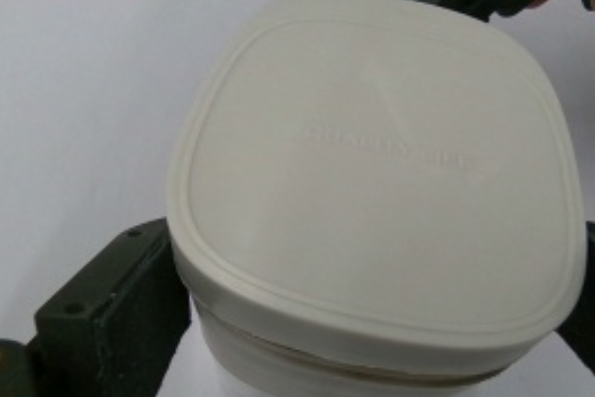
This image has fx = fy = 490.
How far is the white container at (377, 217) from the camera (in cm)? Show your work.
Actual size ≈ 7.1 cm
Edges: (176, 254), (568, 140)
Size in the image = √((568 − 176)² + (254 − 140)²) = 408 px
Distance = focal length × actual size ÷ size in the image = 490 × 7.1 ÷ 408 = 8.5 cm
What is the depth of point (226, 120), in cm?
8.3
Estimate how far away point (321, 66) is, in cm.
8.9
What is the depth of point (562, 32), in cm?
28.6
